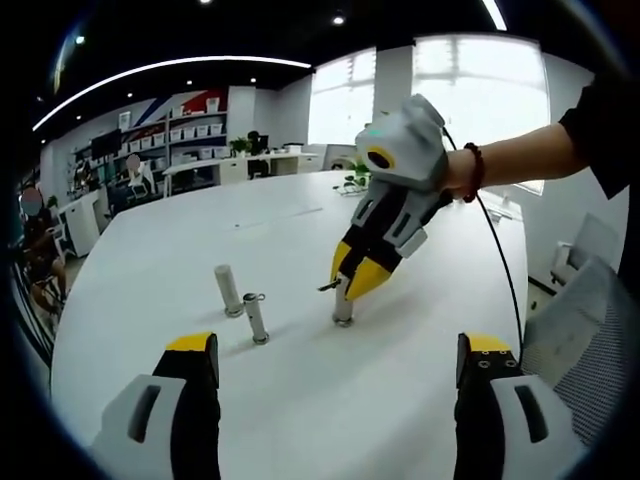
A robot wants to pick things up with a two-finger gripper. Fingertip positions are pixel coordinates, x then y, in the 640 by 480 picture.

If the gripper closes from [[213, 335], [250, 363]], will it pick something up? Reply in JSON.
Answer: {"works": false, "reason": "misses"}

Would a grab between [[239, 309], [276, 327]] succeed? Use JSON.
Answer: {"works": true}

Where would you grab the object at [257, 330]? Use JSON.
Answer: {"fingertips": [[238, 323], [273, 315]]}

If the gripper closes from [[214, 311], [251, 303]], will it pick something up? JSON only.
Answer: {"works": false, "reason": "misses"}

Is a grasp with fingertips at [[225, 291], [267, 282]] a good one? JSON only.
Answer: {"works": false, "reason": "finger_hits_object"}

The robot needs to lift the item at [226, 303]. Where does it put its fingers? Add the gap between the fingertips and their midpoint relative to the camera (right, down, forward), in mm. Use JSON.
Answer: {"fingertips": [[211, 295], [244, 286]], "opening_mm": 42, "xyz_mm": [-123, 55, 222]}

